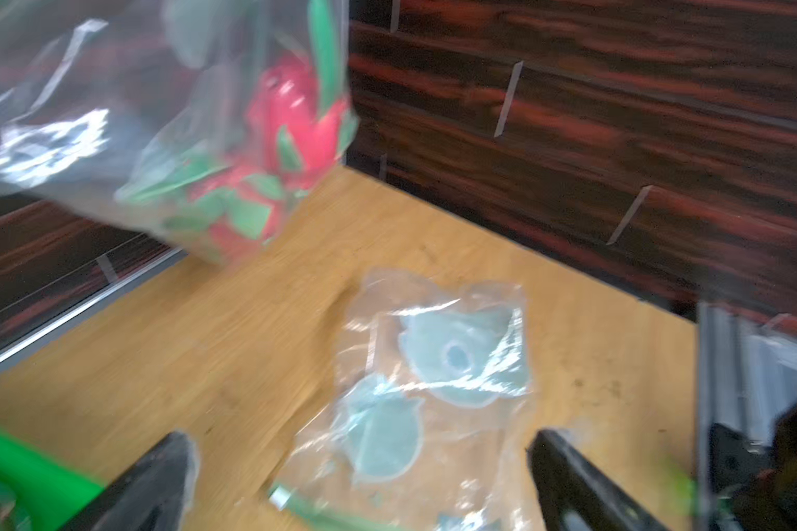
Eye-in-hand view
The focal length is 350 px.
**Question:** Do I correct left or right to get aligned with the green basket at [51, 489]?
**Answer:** Left.

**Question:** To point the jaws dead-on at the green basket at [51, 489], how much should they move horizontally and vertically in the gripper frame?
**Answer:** Left 234 mm; down 188 mm.

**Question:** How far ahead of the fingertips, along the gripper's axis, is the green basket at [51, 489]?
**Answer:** About 100 mm.

